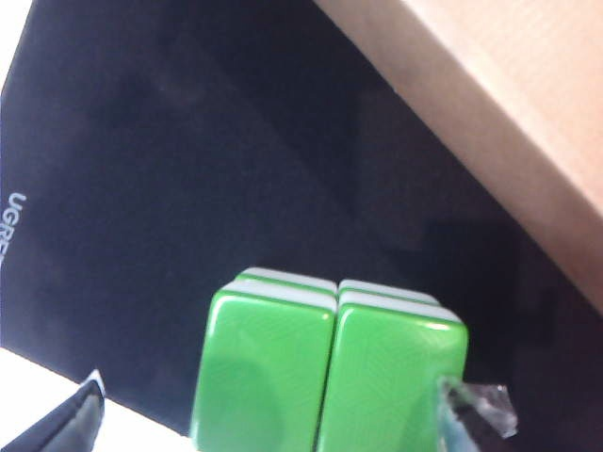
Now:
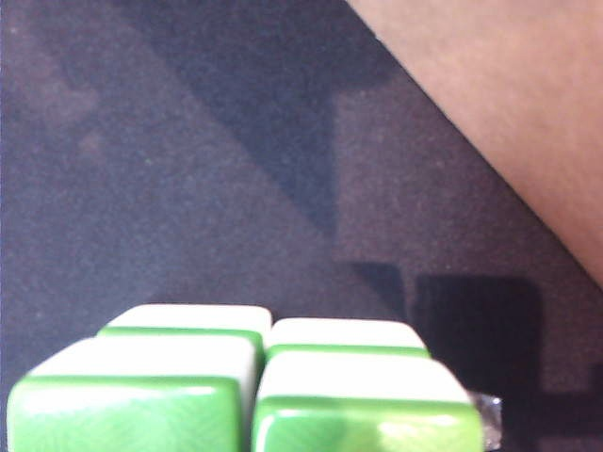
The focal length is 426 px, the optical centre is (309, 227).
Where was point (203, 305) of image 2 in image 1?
[269, 269]
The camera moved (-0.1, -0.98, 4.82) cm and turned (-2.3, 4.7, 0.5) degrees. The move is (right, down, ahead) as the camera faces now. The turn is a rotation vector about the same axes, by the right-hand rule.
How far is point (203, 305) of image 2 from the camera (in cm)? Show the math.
In image 1: (269, 269)
Lens distortion: small
With the camera's turn undone = (269, 269) rotated by (2.3, -4.7, -0.5) degrees = (234, 253)
Shift in y = 253 − 305 = -52 px
Pixels from centre = 253 − 227 = 26 px
Depth = (focal length × move down − pixels from centre × move ahead) / shift = (426 × (-0.98) − 26 × 4.82) / (-52) = (-417.48 − 125.32) / (-52) = -542.8 / (-52) = 10.4 cm
